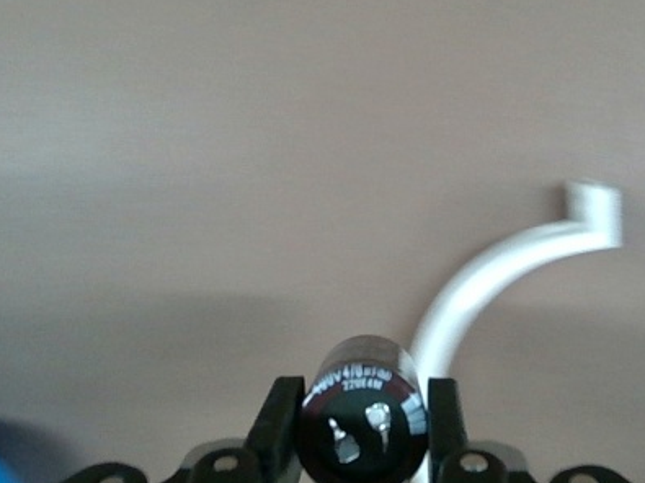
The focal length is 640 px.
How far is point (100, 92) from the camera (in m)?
0.274
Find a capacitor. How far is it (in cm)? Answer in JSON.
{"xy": [360, 433], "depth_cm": 13.8}
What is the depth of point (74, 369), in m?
0.275
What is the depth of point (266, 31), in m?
0.275
